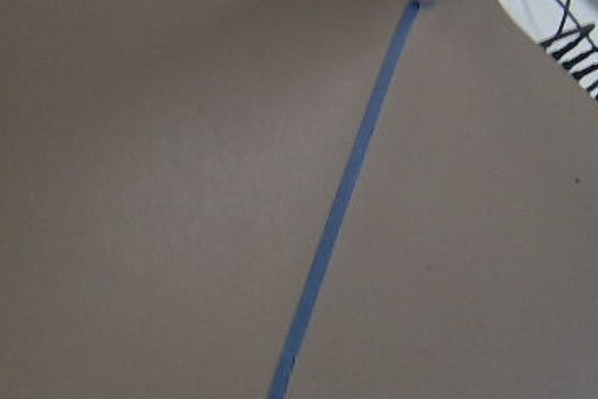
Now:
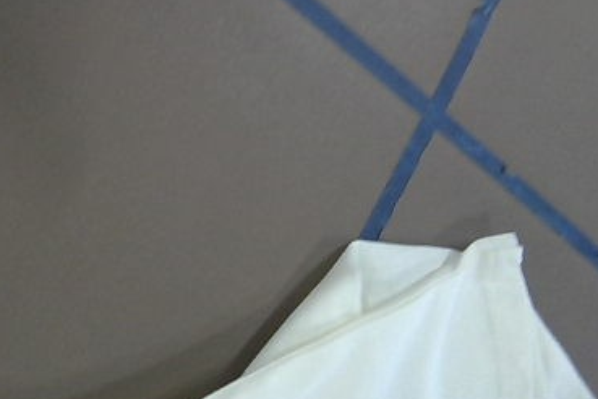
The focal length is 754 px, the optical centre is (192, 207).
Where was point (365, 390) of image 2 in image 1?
out of view
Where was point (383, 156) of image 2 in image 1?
out of view
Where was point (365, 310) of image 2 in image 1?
out of view
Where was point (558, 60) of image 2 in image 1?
out of view
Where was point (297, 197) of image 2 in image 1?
out of view
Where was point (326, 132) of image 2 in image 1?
out of view
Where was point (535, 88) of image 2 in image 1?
out of view
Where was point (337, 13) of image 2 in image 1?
out of view
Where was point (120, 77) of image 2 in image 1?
out of view
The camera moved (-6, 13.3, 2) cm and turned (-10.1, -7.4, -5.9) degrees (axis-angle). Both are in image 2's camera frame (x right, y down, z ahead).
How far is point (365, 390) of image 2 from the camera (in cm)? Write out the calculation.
Match in image 1: out of view, so can't triangulate
Depth ≈ 32.1 cm
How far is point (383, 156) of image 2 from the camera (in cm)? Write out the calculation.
Match in image 1: out of view, so can't triangulate
Depth ≈ 32.4 cm
